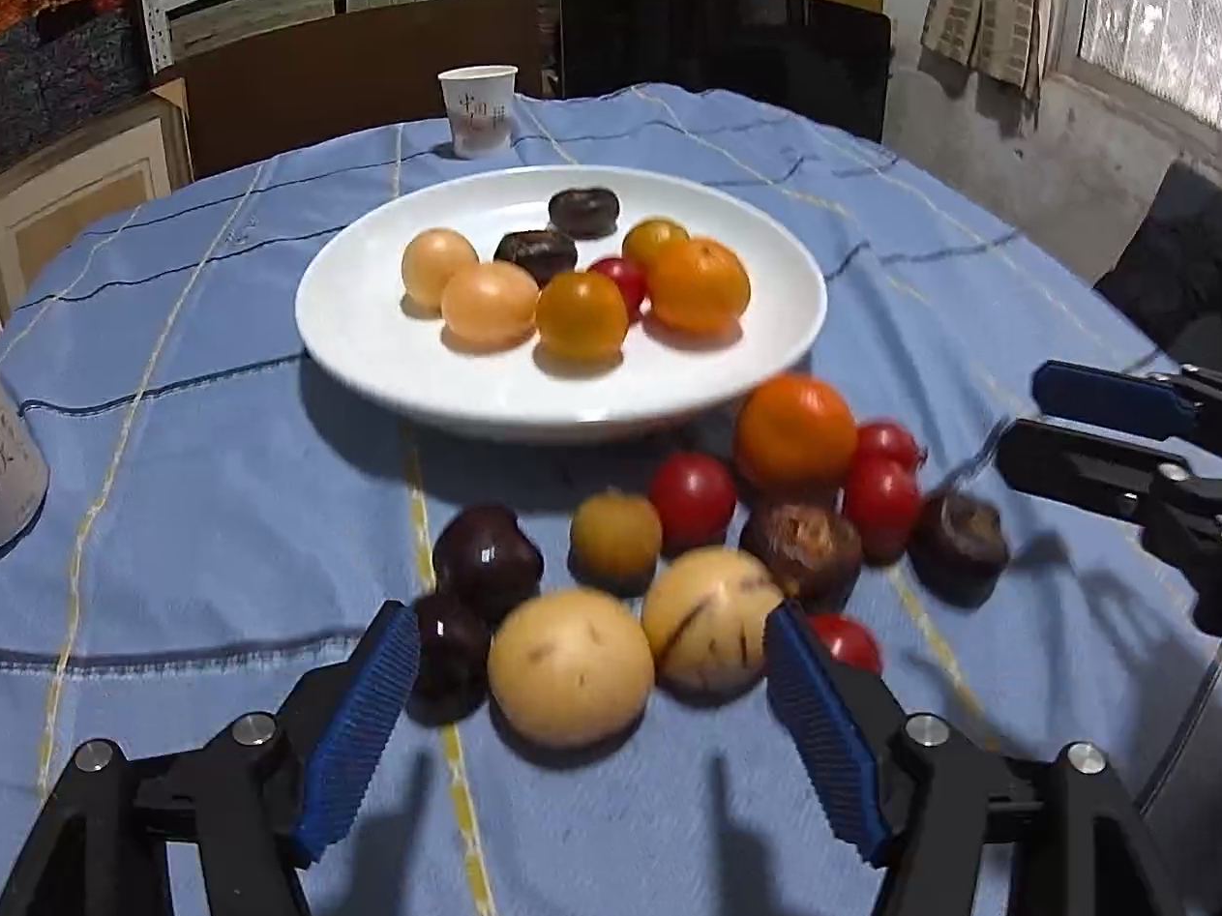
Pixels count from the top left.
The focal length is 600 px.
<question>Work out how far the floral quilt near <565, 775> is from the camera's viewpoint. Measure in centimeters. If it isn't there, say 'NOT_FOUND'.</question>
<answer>NOT_FOUND</answer>
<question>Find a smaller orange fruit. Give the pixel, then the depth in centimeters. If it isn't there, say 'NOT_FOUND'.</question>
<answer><581, 314>, 23.9 centimetres</answer>
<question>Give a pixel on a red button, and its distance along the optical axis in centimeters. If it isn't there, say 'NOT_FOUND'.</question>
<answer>NOT_FOUND</answer>
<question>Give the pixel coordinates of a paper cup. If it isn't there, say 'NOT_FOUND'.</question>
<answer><480, 110></answer>
